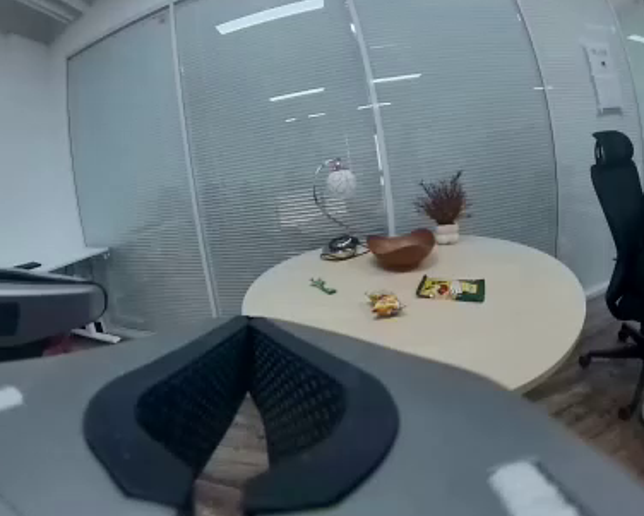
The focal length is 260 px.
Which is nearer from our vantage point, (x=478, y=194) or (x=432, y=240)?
(x=432, y=240)

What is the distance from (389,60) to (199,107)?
3.604 feet

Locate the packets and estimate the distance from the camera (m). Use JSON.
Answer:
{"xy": [454, 287], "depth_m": 0.694}

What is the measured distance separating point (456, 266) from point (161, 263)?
1.59 metres

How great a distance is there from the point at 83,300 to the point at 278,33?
61.87 inches

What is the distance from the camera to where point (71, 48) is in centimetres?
96.4

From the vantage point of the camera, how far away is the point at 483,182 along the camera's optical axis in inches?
51.92

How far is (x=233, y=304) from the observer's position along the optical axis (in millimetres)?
1567

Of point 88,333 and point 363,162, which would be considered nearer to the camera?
point 363,162

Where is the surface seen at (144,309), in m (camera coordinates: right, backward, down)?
(-1.234, -1.608, 0.433)

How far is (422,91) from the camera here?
1176mm

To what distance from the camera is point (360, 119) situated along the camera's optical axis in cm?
123.3

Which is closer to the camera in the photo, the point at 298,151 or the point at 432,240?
the point at 432,240

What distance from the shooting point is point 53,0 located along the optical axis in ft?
2.06

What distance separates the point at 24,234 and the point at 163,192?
105.4 centimetres

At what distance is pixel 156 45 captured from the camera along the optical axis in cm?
104.2

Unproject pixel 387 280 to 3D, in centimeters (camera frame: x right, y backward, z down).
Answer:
(20.3, -83.3, 7.0)

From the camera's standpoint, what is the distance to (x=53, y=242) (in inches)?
48.19
